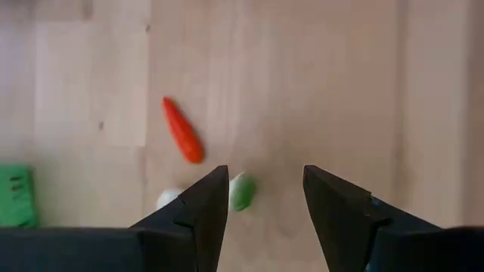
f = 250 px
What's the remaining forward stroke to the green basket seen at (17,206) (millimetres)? 53 mm
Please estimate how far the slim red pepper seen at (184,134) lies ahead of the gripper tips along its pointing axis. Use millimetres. 72 mm
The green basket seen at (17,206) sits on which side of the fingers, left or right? Left
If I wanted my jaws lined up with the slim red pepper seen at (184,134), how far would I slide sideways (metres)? 0.054 m to the left
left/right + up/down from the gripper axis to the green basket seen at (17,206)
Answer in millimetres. 176 mm to the left; 53 mm down
